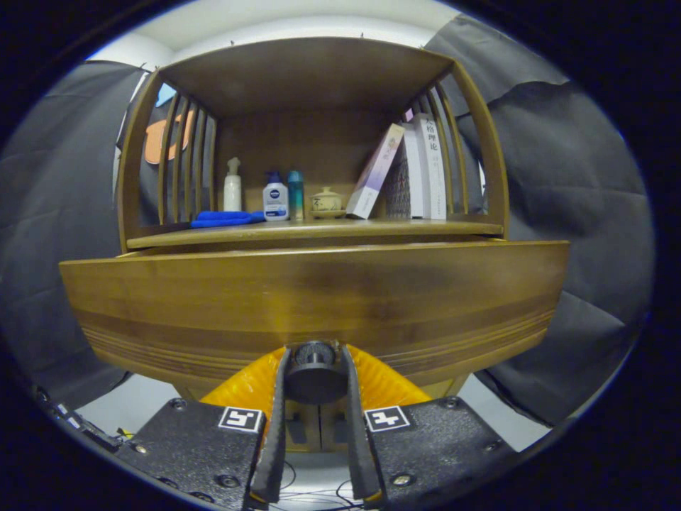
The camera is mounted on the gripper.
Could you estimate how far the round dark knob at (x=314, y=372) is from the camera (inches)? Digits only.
4.0
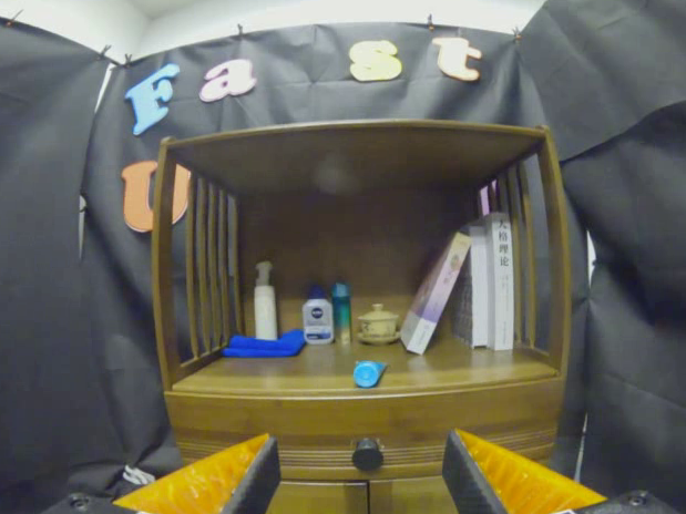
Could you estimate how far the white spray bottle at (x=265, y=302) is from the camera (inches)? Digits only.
28.9
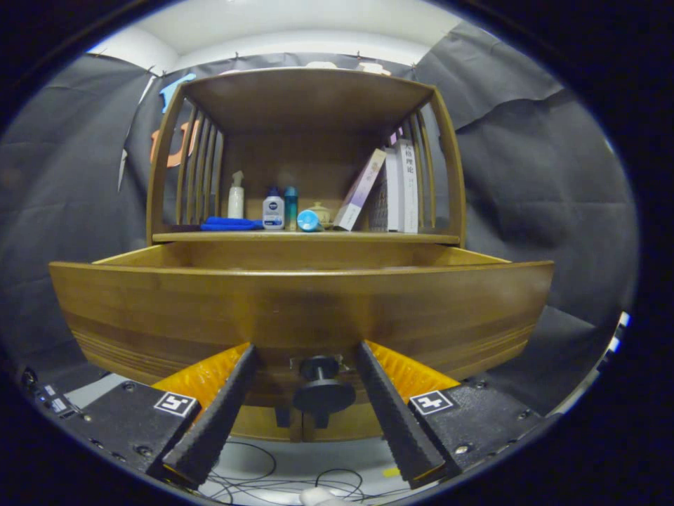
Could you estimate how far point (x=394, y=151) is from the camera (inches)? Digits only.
20.5
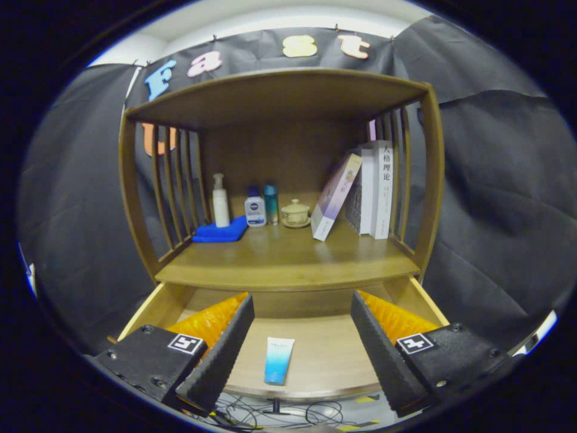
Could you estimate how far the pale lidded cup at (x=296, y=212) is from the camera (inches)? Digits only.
21.4
